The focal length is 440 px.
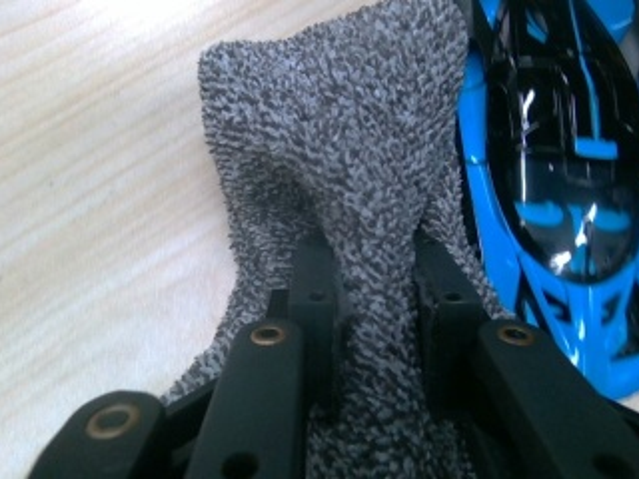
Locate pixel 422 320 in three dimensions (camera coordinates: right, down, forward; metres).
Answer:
(0.018, 0.014, 0.076)

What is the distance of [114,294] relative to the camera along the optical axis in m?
0.12

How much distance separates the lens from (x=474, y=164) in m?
0.10

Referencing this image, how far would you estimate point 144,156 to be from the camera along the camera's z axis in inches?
5.27

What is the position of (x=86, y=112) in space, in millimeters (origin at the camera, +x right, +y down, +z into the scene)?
(-73, -40, 137)

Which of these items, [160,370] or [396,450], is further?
[160,370]

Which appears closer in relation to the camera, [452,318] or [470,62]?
[452,318]

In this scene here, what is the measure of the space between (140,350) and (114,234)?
0.03 meters

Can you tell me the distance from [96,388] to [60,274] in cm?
3.3

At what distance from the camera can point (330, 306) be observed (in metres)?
0.07

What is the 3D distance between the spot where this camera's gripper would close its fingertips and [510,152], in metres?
0.05

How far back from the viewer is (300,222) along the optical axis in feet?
0.31

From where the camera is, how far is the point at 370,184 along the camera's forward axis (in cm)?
7.9

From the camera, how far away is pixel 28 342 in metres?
0.11

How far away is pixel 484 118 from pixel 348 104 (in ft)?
0.19

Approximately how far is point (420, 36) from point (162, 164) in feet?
0.28

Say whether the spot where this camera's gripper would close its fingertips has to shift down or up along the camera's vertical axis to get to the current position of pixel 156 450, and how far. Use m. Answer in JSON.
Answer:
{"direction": "down", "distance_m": 0.019}

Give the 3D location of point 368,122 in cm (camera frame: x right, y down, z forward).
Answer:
(0.9, -2.2, 8.0)

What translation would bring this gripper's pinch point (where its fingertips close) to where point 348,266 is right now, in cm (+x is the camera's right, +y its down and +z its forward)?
(-0.5, -0.3, -3.3)

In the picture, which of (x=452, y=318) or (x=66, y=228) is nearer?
(x=452, y=318)

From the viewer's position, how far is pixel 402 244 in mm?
81

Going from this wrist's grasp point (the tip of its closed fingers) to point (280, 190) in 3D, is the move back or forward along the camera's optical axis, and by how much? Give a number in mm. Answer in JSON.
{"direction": "back", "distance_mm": 23}

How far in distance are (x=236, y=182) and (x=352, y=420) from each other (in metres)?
0.05

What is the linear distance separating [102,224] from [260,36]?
83mm

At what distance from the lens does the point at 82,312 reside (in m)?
0.12

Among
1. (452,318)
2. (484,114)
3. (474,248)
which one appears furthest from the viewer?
(484,114)

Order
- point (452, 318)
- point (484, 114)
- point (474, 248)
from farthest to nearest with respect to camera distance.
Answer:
point (484, 114) → point (474, 248) → point (452, 318)
